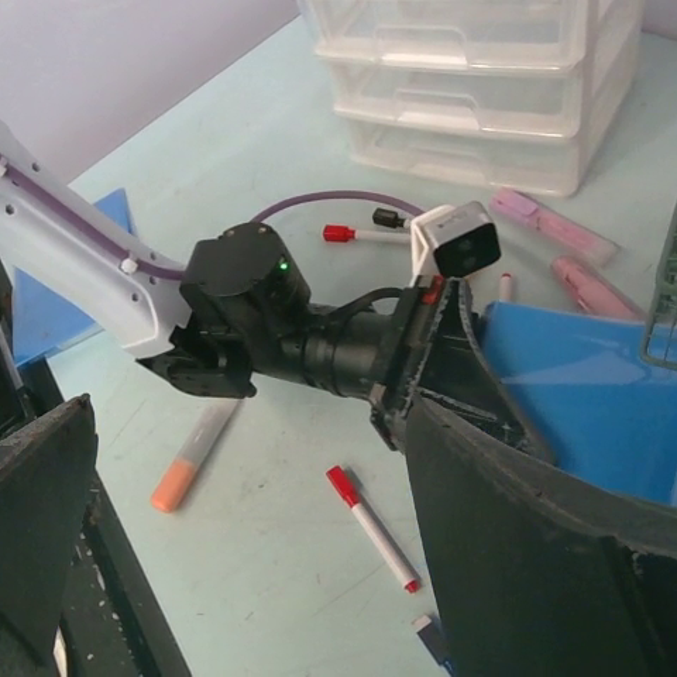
Packing a shelf left to right in the order shown in the photo, does the orange highlighter @ 169,492 go in after or before the red-capped marker @ 340,480? -> before
Reading this image like a line of Arabic text, which would you reach first, the orange highlighter @ 169,492 or the red-capped marker @ 340,480? -> the red-capped marker
